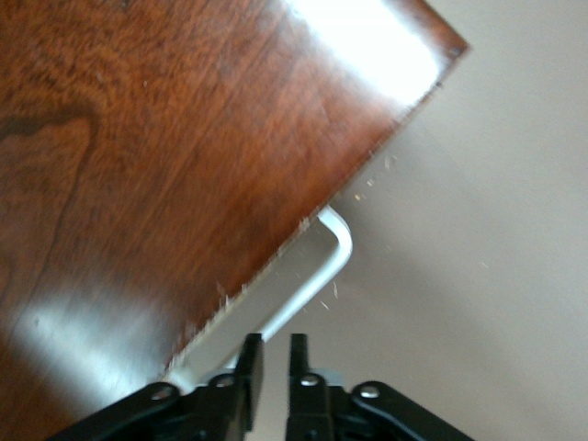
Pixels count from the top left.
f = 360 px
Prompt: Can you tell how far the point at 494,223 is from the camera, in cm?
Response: 34.1

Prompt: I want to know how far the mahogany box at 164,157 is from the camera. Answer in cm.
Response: 14.9

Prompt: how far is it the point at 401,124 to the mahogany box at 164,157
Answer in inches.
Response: 3.8

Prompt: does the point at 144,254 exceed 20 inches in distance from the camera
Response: nope

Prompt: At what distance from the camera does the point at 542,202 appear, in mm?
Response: 330

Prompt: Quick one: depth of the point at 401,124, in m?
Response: 0.134

